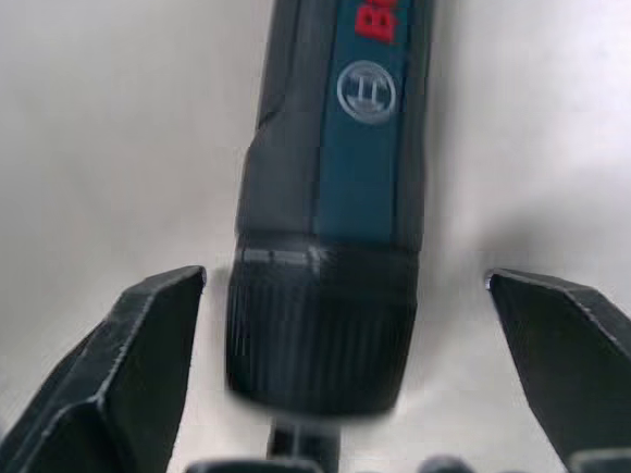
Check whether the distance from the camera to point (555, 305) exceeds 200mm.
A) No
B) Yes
A) No
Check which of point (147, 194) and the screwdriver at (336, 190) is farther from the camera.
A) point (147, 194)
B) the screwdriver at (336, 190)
A) point (147, 194)
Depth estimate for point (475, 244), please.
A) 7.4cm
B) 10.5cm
B) 10.5cm
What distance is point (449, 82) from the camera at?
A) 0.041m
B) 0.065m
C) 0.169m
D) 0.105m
D) 0.105m
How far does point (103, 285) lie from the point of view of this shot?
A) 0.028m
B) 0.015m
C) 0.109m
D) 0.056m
C) 0.109m
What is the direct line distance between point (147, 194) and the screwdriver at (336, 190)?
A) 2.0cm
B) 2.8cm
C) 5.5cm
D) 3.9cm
C) 5.5cm
